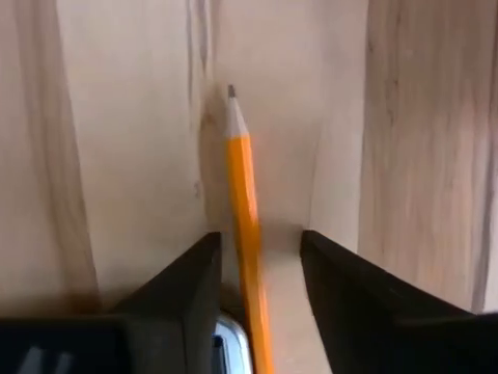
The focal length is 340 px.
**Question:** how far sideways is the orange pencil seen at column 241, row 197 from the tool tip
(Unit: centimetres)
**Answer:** Left 0.9 cm.

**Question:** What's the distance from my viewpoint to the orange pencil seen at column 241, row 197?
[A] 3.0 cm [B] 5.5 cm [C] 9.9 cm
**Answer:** C

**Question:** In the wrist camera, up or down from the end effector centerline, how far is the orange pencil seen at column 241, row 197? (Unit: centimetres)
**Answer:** Up 1.8 cm.

